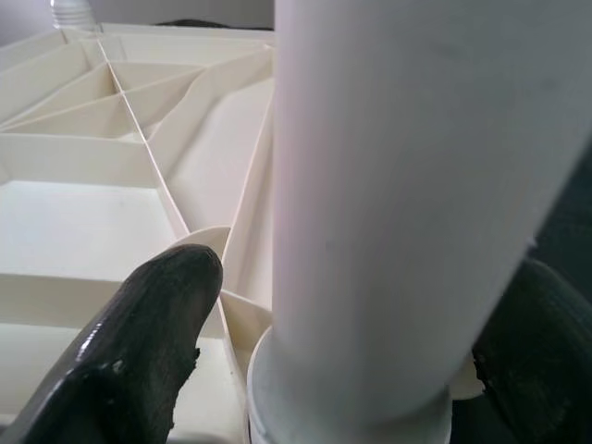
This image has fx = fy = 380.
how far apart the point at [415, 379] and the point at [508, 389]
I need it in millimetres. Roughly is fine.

20 mm

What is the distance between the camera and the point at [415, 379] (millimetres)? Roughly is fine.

61 mm

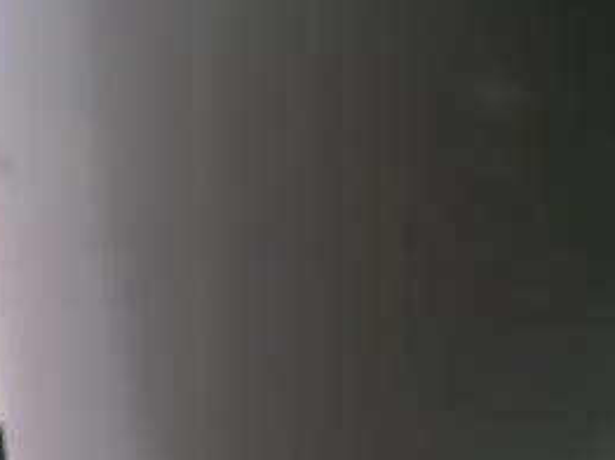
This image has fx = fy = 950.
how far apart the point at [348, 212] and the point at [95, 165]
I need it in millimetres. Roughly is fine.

13 mm

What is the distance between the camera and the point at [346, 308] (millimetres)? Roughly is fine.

47 mm

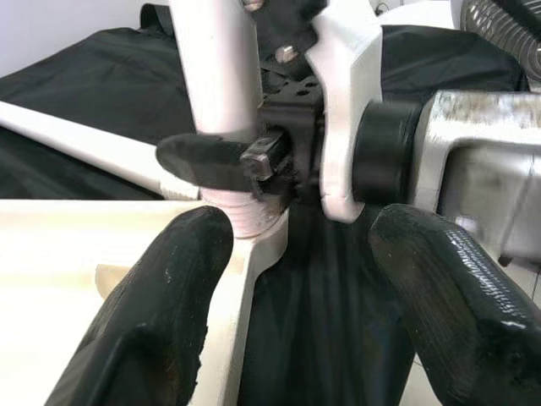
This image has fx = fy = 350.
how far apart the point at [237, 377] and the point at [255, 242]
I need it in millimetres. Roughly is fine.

74 mm

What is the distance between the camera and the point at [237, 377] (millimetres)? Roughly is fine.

181 mm

